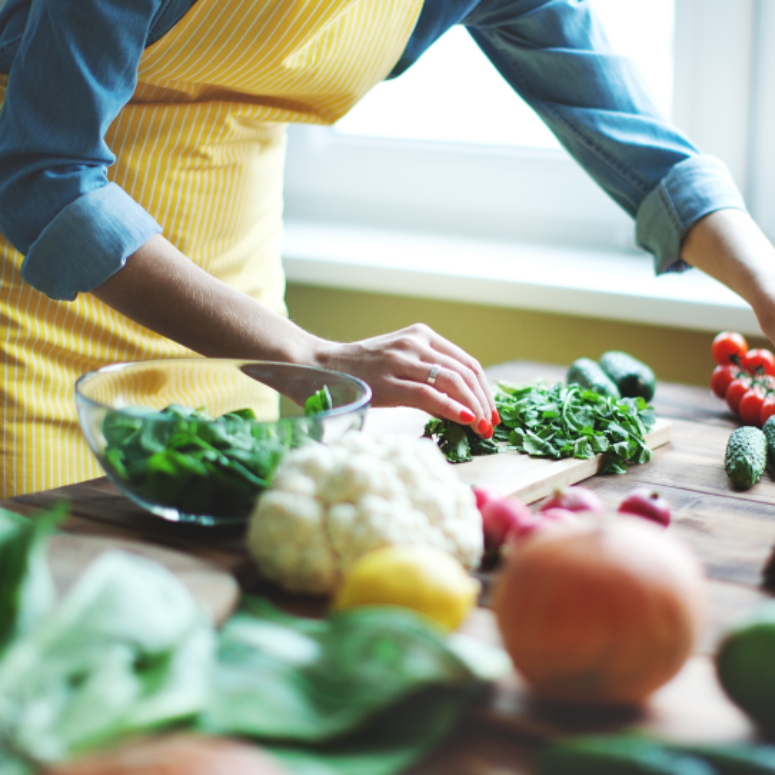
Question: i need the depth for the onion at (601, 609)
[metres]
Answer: Estimated at 0.792 m.

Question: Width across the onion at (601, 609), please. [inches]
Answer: Maybe 4.4 in.

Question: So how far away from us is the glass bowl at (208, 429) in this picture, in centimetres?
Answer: Roughly 100.4 cm from the viewpoint.

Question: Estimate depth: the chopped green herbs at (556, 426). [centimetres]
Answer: Close to 128.7 cm.

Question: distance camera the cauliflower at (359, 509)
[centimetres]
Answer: 92.8 cm or so.

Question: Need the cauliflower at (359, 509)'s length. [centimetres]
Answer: About 14.1 cm.

